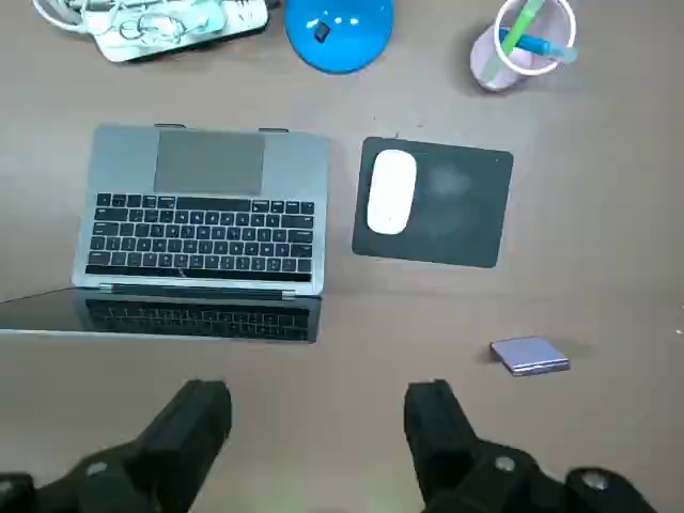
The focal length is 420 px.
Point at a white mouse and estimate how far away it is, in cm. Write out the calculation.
Position in the image: (392, 182)
Opposite edges: (386, 234), (397, 149)
Span in pixels = √((397 - 386)² + (234 - 149)²) = 86 px
Physical span ≈ 11.3 cm
Depth = focal length · physical span / span in pixels = 420 · 11.3 / 86 = 55.2 cm
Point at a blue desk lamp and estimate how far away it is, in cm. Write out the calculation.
Position in the image: (338, 36)
Opposite edges: (289, 36), (389, 36)
Span in pixels = 389 - 289 = 100 px
Physical span ≈ 13.0 cm
Depth = focal length · physical span / span in pixels = 420 · 13.0 / 100 = 54.6 cm
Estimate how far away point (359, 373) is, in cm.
61.8
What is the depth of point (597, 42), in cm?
54.2
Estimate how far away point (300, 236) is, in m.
0.514
